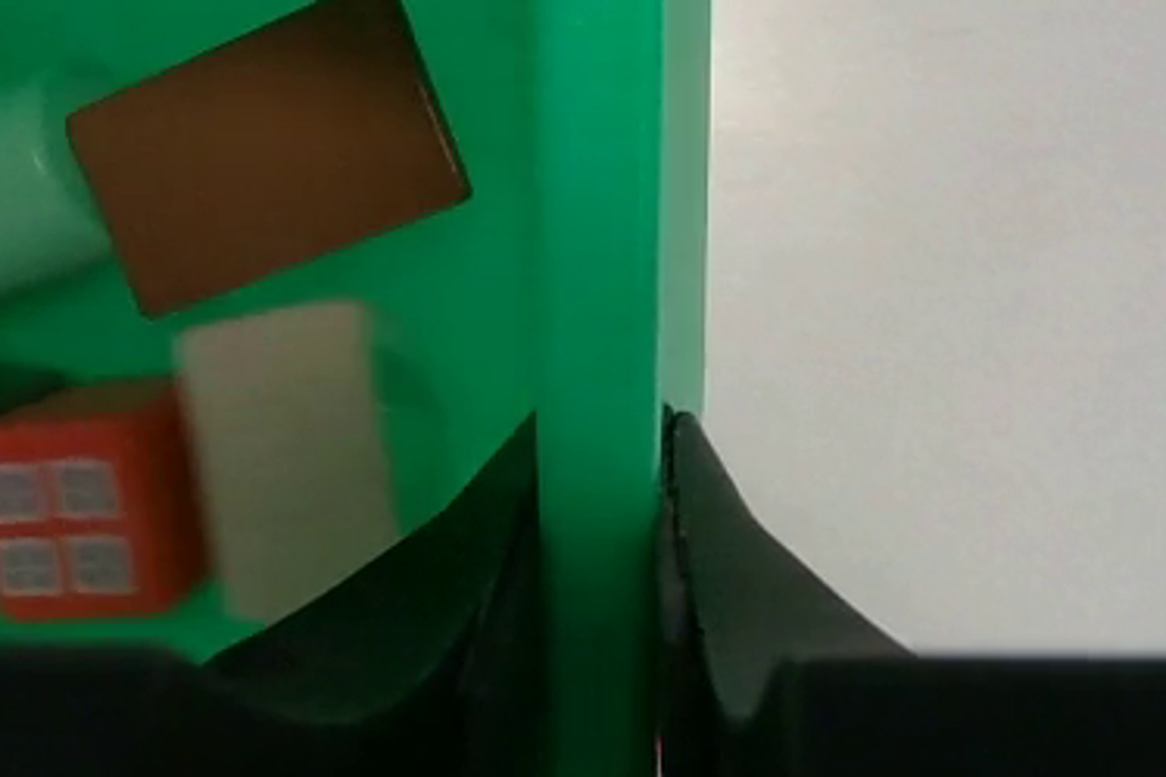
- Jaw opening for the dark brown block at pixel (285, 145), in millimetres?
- Approx. 30mm.
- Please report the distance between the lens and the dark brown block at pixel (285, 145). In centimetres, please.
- Approx. 16.3cm.
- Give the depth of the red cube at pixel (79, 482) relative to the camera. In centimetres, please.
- Approx. 17.4cm.
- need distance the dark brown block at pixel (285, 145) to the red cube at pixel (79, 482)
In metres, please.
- Approx. 0.059m.
